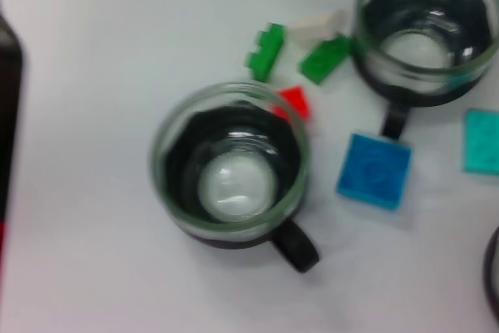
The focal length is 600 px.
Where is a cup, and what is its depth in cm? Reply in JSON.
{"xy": [231, 160], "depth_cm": 33.1}
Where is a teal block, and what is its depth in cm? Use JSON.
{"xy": [496, 136], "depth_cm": 31.6}
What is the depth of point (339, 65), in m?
0.35
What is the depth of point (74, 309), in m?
0.30
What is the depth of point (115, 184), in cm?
33.1
